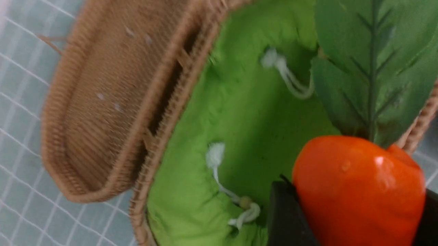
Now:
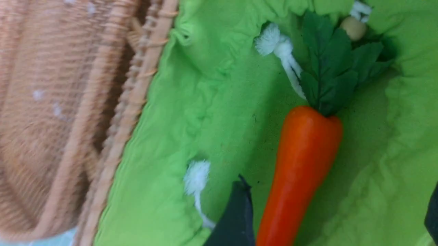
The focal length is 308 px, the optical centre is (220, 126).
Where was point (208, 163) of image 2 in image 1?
[223, 144]
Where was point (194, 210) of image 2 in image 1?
[213, 179]
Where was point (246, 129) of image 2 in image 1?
[252, 119]
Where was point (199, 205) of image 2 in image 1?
[217, 176]
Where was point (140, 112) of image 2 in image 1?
[185, 104]
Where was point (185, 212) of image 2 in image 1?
[206, 179]
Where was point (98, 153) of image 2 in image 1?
[151, 133]
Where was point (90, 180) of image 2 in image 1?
[145, 153]
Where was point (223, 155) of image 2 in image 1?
[235, 138]
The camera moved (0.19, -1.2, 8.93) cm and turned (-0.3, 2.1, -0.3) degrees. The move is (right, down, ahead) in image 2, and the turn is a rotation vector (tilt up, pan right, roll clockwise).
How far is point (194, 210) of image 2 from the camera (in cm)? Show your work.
Same point in image 1: (213, 179)
Lens distortion: small
Without the rotation = (213, 179) rotated by (0.3, -2.1, 0.3) degrees = (201, 177)
Disparity in y = 177 - 210 = -33 px
Pixels from centre = 177 - 126 = 51 px
Depth = (focal length * move down - pixels from centre * move ahead) / disparity = (308 * (-1.2) - 51 * 8.93) / (-33) = (-369.6 - 455.43) / (-33) = -825.03 / (-33) = 25.0 cm
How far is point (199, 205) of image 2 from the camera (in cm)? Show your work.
Same point in image 1: (217, 176)
Lens distortion: small
Without the rotation = (217, 176) rotated by (0.3, -2.1, 0.3) degrees = (205, 174)
Disparity in y = 174 - 205 = -31 px
Pixels from centre = 174 - 126 = 48 px
Depth = (focal length * move down - pixels from centre * move ahead) / disparity = (308 * (-1.2) - 48 * 8.93) / (-31) = (-369.6 - 428.64) / (-31) = -798.24 / (-31) = 25.7 cm
